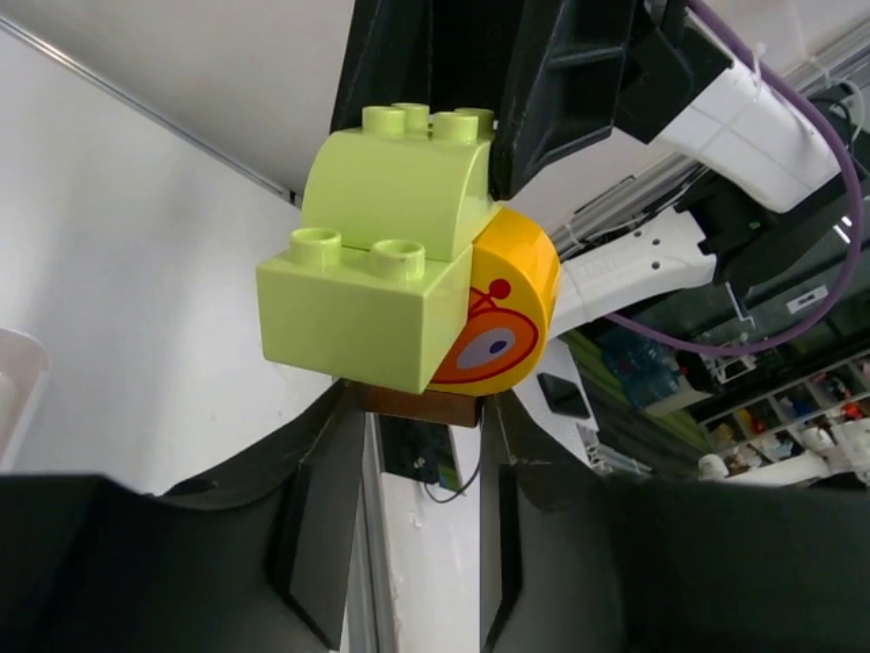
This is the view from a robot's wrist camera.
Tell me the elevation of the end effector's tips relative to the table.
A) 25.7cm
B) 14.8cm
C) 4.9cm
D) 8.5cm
A

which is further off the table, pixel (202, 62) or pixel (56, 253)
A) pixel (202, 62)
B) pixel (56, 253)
A

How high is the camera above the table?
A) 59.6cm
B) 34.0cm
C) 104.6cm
B

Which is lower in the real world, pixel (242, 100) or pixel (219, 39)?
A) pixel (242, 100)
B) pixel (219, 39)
A

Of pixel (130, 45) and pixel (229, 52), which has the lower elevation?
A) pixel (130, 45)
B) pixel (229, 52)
A

